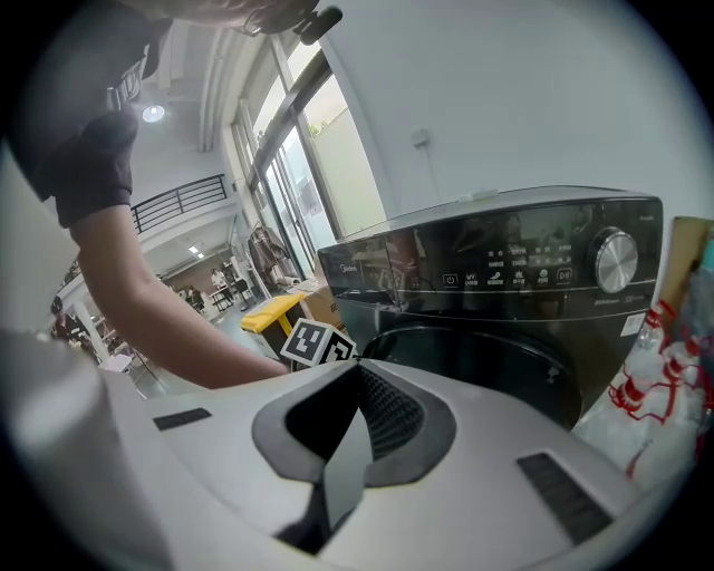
> Determine whether point <348, 215> is positioned at a distance of less than 90 centimeters from the camera.
no
> camera to point <406, 259> distance pls
(in centimeters)
around 24.3 centimeters
> At what distance from the camera does point <356, 313> appear? (in centimeters)
around 39.2 centimeters
> Tell which is farther away: point <267, 245> or point <339, 260>.
point <267, 245>
> Is it point <432, 191> or point <277, 194> that's farther from the camera?
point <277, 194>
> Could you tell me how far apart point <339, 260> and point <432, 191> really are? (in centimeters)
around 84.2 centimeters
> What's the 3D distance point <348, 215> to point <406, 259>? (in centimeters)
around 174.4 centimeters
